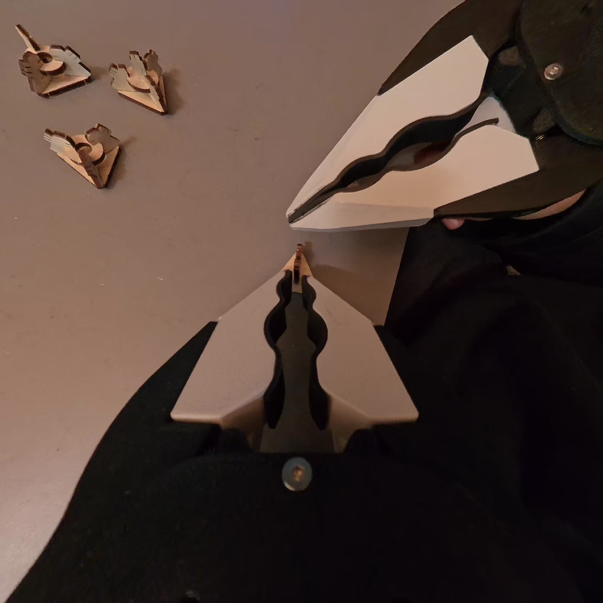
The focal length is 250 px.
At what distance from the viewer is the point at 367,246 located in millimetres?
179

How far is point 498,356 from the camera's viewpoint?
0.17 m

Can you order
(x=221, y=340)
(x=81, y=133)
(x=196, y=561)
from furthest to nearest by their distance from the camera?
1. (x=81, y=133)
2. (x=221, y=340)
3. (x=196, y=561)

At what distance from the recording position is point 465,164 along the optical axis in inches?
4.08

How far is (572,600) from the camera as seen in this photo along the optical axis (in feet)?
0.13

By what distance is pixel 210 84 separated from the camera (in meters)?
0.17

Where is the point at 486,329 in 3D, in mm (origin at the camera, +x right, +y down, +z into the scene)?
(136, 21, 186)

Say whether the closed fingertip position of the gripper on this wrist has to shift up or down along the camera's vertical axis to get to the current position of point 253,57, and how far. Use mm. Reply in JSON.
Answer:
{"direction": "up", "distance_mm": 168}

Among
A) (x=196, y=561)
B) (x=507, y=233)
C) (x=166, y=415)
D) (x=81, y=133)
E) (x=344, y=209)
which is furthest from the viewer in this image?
(x=507, y=233)

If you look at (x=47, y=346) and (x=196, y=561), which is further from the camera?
(x=47, y=346)

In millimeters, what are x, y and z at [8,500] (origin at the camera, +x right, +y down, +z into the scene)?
(-124, 84, 107)

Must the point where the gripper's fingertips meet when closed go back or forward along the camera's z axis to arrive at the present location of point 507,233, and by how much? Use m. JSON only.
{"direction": "forward", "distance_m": 0.056}

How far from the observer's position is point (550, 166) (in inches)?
3.87

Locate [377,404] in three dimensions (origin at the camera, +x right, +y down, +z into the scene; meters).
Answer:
(0.020, 0.028, 0.067)

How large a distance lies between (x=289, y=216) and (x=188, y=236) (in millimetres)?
66

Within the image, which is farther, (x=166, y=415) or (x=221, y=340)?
(x=221, y=340)

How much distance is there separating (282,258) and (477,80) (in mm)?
120

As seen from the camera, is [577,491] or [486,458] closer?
[486,458]

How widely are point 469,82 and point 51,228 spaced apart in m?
0.21

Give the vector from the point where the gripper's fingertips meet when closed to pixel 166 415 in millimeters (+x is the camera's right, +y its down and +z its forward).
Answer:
(-34, 43, -88)

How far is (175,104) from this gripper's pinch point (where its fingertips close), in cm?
14.1

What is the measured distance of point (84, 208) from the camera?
13.8 cm

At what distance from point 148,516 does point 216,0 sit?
30.4 centimetres

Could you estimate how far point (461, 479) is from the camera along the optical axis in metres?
0.05

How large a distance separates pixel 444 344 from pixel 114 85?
0.27 m

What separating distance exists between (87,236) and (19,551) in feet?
0.47

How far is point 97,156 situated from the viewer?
0.14 m
